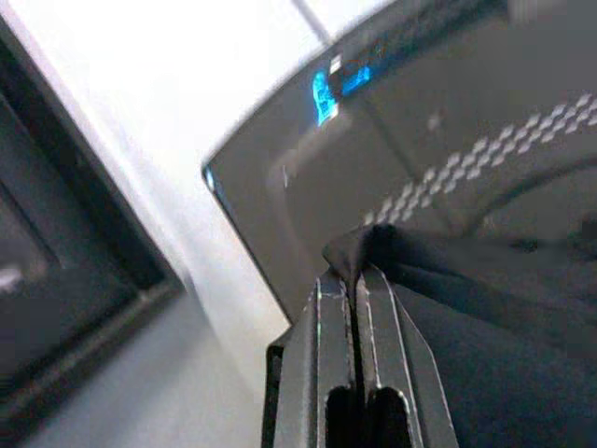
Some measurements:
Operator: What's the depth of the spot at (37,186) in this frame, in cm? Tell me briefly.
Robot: In this image, the depth of the spot at (37,186) is roughly 44.3 cm.
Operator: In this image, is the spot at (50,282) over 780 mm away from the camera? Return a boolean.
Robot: false
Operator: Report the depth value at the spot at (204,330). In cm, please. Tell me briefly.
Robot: From the lens, the spot at (204,330) is about 56.8 cm away.
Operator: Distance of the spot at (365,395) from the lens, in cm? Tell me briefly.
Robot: The spot at (365,395) appears at a camera distance of 6.5 cm.
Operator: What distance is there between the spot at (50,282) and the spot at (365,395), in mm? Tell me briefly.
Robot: Straight-line distance, the spot at (50,282) to the spot at (365,395): 437 mm.
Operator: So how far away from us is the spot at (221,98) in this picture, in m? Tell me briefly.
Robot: Along the camera's viewing axis, the spot at (221,98) is 0.513 m out.
